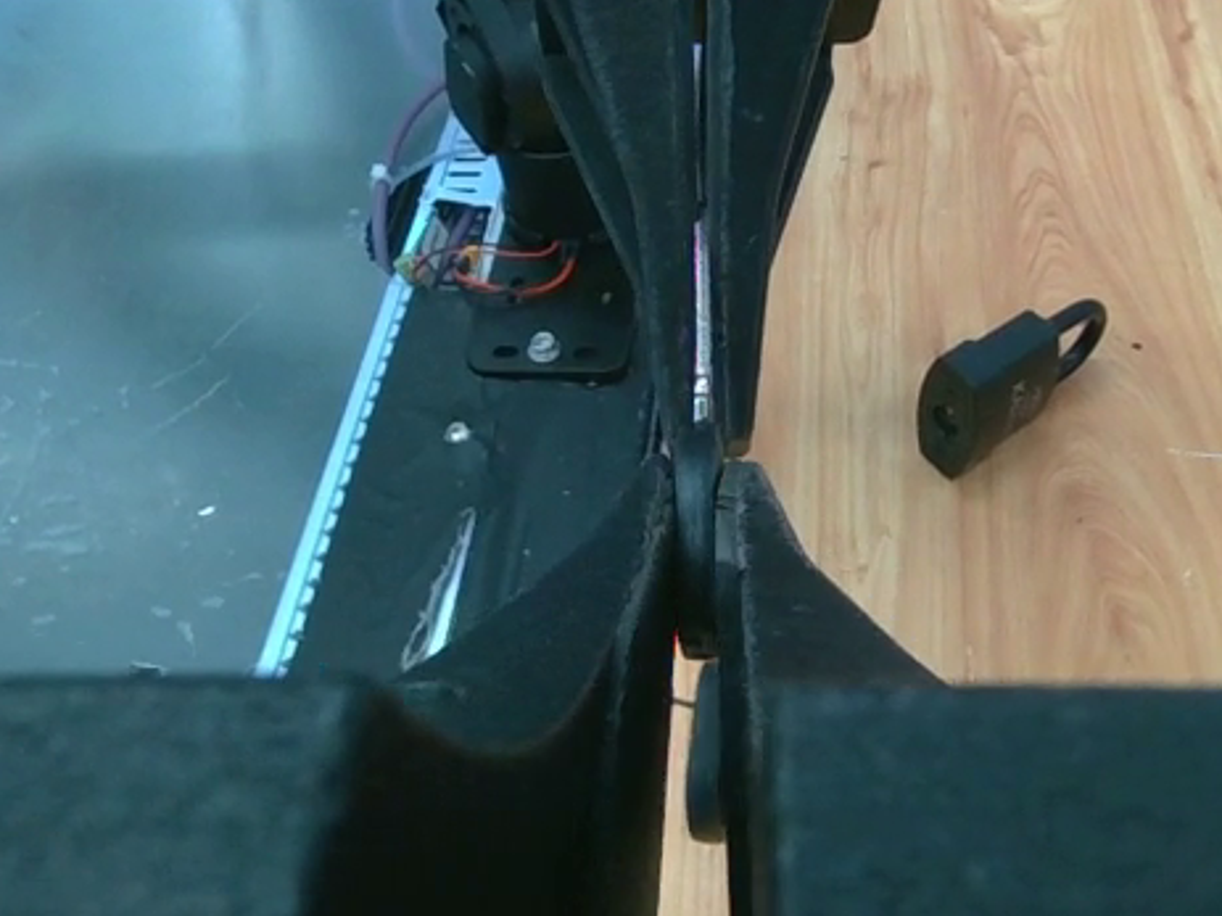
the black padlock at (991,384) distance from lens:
40.7 cm.
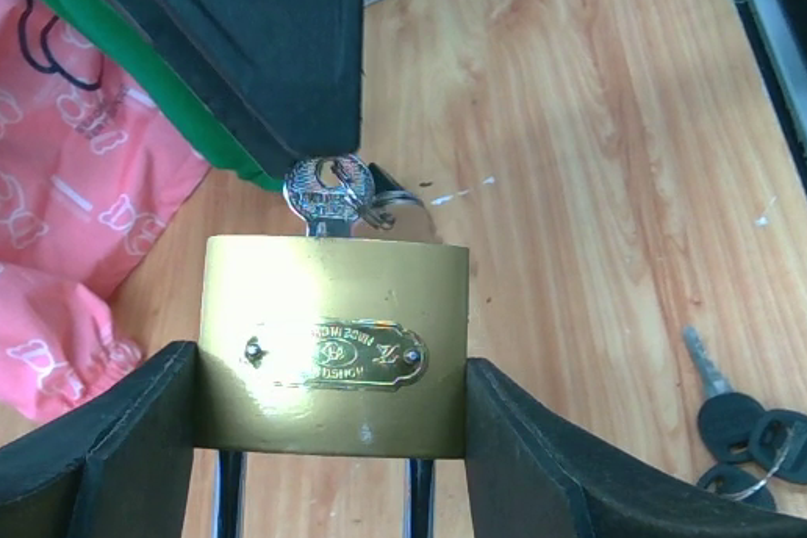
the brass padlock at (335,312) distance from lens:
13.7 cm.
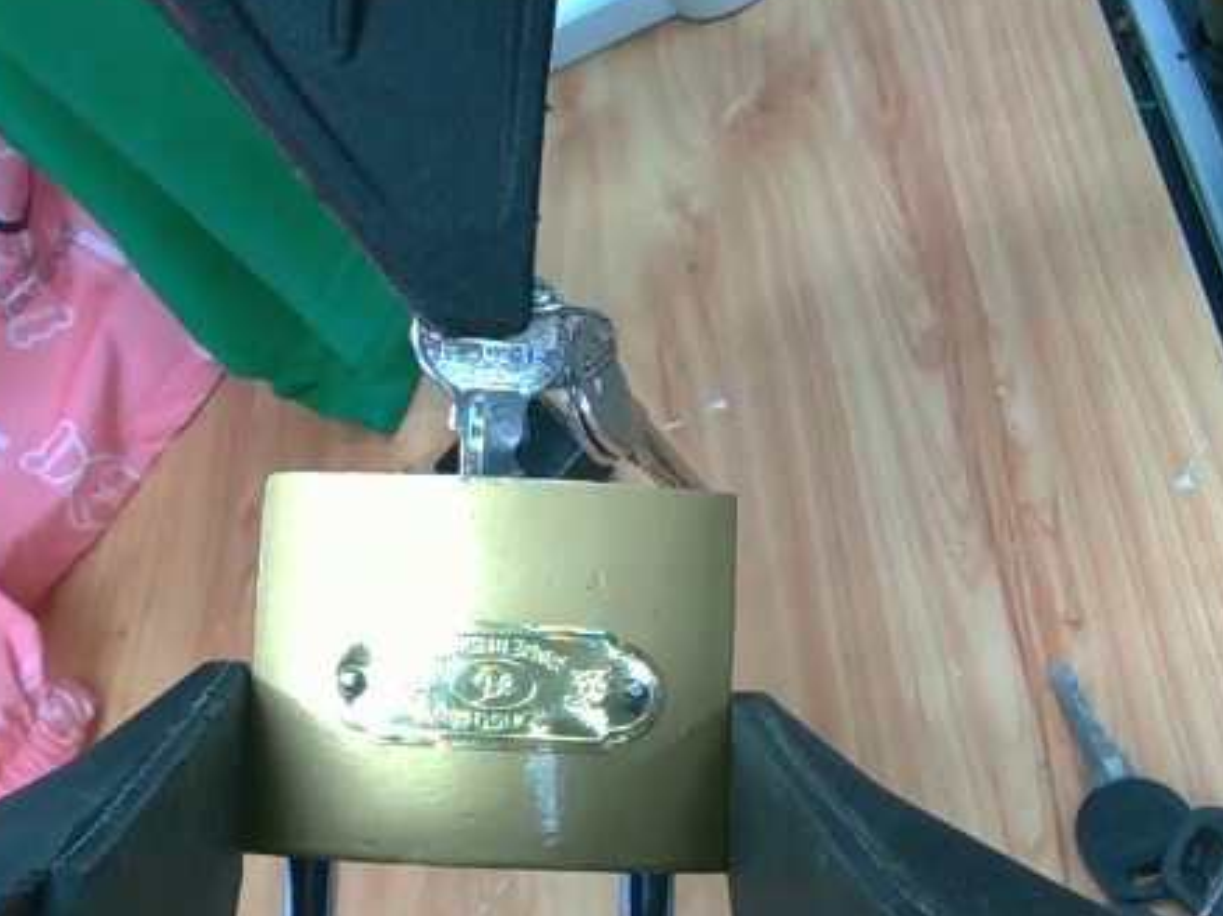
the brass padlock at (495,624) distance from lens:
13.7 cm.
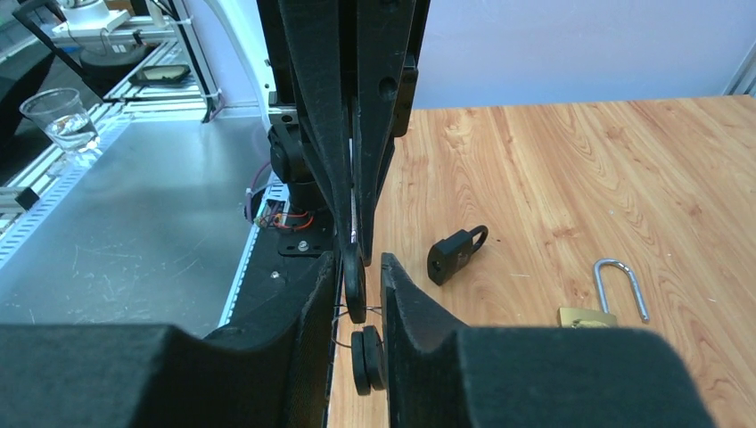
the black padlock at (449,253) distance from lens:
41.7 cm.
